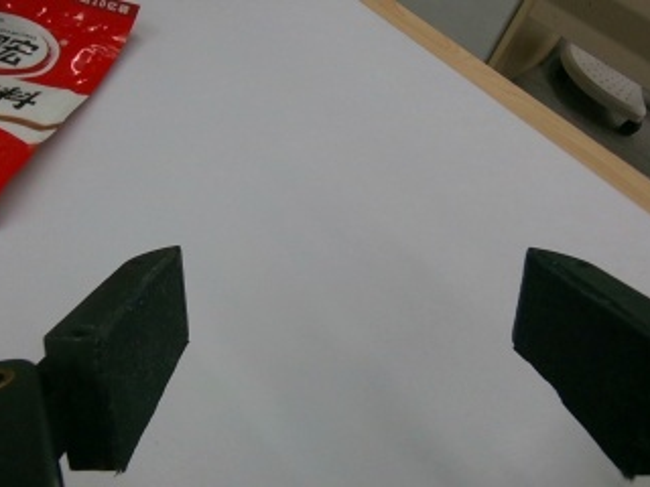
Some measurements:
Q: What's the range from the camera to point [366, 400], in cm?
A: 23
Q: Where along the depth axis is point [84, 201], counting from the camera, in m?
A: 0.25
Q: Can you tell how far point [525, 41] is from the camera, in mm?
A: 1482
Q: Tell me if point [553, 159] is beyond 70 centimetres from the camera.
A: No.
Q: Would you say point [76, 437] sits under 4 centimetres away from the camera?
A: No.
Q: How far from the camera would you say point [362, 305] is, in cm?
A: 26
